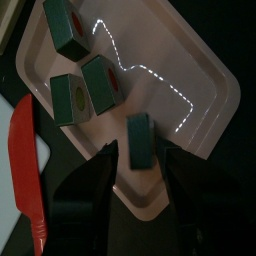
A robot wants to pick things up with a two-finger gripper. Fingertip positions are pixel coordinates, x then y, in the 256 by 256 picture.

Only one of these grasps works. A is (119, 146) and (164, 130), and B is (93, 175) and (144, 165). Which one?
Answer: A

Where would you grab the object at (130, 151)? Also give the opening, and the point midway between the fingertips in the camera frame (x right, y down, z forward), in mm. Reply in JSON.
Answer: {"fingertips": [[121, 138], [163, 136]], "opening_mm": 44, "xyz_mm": [13, 7, 163]}

